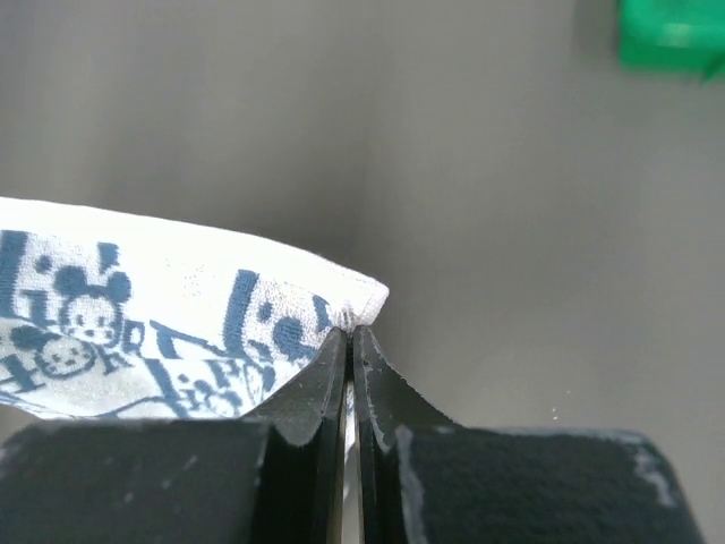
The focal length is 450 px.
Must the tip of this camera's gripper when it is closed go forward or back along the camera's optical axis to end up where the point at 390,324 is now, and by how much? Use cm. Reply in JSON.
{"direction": "forward", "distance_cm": 17.1}

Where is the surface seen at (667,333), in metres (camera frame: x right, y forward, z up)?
(0.196, 0.282, -0.037)

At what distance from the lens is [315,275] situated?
154mm

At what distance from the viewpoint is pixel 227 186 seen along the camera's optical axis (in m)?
0.355

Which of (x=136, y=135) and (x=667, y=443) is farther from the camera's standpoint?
(x=136, y=135)

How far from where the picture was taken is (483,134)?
315mm

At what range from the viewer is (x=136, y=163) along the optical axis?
0.375 metres

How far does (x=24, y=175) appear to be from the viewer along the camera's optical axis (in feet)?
1.312

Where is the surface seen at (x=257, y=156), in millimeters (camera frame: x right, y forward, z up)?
(-83, 351, 94)

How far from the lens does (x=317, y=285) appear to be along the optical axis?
15.4 centimetres

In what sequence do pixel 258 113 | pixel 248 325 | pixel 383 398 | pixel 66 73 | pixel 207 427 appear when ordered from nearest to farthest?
1. pixel 207 427
2. pixel 383 398
3. pixel 248 325
4. pixel 258 113
5. pixel 66 73

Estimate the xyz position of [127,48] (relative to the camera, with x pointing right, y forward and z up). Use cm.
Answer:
(-20.6, 38.5, 20.0)

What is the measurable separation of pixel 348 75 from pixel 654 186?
23.0cm

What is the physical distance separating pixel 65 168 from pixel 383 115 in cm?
28.8

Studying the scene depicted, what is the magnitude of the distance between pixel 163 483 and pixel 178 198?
369mm

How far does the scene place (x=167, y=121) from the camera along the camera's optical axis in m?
0.371

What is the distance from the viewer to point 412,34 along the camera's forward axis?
33.1 cm

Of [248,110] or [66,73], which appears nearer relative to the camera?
[248,110]

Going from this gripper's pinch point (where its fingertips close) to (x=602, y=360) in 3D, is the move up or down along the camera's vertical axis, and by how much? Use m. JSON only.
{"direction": "down", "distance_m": 0.036}

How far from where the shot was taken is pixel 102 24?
0.393m

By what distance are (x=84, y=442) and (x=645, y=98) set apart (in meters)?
0.360

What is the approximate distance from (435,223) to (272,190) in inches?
5.08

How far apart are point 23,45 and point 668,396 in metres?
0.603

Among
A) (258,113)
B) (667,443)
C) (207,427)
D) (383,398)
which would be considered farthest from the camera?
(258,113)

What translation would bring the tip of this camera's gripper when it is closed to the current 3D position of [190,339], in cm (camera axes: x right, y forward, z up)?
(-6.7, 3.4, -0.6)

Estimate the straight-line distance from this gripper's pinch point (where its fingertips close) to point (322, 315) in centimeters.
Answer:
1.2
